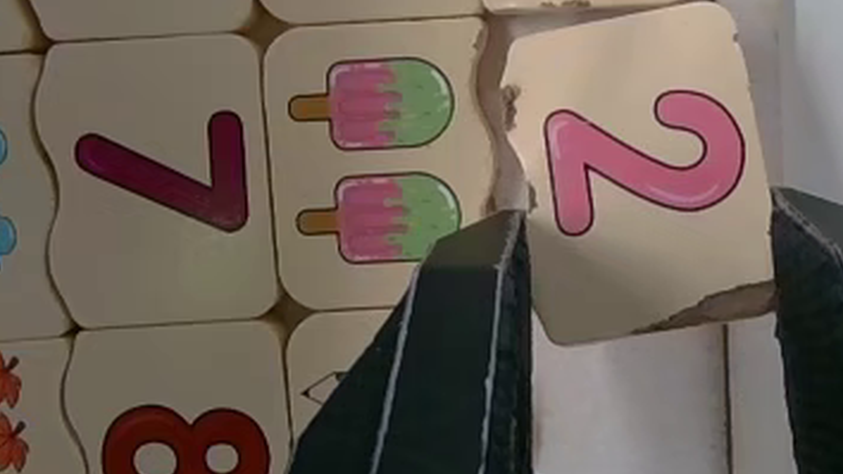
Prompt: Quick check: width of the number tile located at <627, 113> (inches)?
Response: 1

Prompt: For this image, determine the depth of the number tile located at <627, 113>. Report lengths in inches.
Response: 4

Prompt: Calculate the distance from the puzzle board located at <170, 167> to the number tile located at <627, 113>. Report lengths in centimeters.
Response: 6

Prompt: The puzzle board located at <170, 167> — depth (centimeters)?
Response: 12

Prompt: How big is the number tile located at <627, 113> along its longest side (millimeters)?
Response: 34

